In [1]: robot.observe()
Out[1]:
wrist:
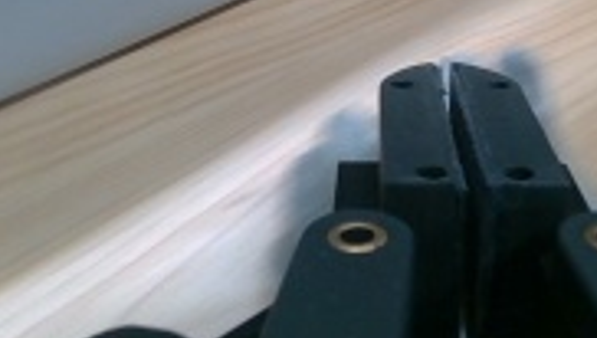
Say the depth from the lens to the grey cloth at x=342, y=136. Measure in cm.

18.7

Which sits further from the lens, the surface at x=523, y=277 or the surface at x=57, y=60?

surface at x=57, y=60

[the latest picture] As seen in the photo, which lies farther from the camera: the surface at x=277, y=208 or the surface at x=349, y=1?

surface at x=349, y=1

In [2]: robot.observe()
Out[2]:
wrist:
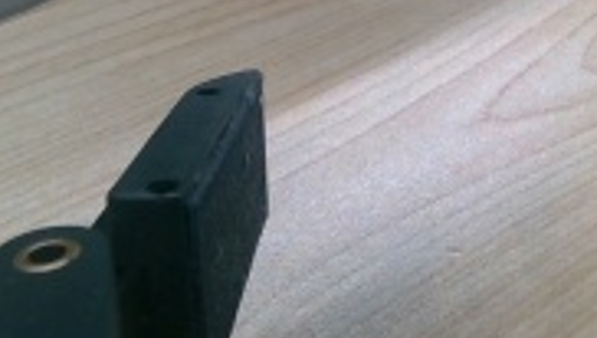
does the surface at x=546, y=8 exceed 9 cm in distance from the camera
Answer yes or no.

yes

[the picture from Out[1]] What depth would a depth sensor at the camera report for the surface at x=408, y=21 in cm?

21.4

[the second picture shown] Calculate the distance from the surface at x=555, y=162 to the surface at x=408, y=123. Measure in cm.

3.2

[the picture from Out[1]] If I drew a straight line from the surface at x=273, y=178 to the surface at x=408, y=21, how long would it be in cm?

7.2

